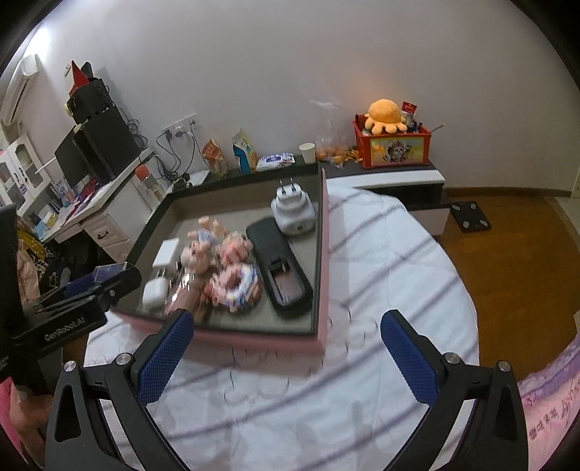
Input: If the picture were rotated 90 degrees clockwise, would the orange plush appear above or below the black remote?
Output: below
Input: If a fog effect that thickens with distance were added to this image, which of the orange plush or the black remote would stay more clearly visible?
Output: the black remote
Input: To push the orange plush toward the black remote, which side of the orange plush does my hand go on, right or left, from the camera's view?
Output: right
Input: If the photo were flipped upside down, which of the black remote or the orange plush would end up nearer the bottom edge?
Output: the orange plush
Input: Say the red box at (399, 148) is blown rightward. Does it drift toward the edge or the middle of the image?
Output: the edge
